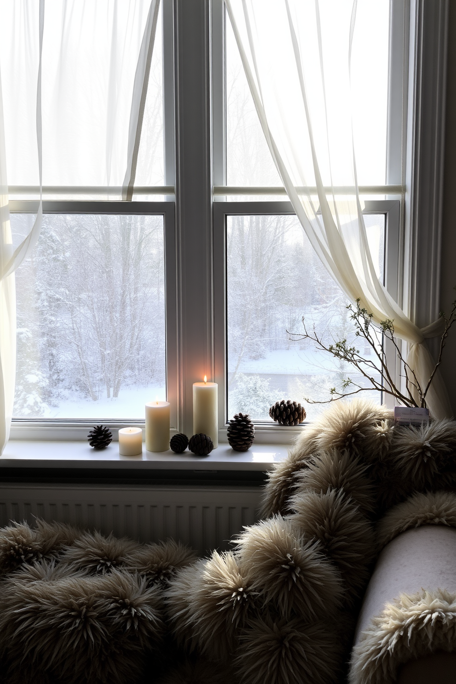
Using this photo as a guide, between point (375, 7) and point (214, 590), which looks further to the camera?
point (375, 7)

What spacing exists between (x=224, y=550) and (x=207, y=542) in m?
0.07

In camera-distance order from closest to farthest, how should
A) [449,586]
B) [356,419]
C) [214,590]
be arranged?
[449,586] → [214,590] → [356,419]

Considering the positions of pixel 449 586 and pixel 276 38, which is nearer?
pixel 449 586

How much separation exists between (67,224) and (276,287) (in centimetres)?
76

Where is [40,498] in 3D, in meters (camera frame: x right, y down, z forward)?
(-0.62, 0.52, 1.64)

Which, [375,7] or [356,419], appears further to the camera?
[375,7]

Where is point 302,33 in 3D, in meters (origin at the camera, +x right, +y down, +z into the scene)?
(0.23, -0.94, 1.50)

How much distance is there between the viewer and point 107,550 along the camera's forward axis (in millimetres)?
1331

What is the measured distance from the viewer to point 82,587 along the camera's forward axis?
1110mm

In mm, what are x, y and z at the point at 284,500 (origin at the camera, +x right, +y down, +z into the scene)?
(150, 418, 1306)

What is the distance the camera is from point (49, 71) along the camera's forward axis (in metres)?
1.57

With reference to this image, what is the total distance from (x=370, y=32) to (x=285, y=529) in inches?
60.6

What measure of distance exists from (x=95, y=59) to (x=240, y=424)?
126 centimetres

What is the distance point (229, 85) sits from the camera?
167 cm

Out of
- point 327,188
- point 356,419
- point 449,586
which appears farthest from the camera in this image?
point 327,188

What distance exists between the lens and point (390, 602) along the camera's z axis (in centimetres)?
86

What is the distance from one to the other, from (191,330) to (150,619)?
2.98 ft

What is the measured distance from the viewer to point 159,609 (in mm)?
1138

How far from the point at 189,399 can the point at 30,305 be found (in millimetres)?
660

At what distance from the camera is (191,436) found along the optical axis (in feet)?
5.78

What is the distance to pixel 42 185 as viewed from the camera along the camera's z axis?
162cm

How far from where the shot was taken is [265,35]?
1.52 metres
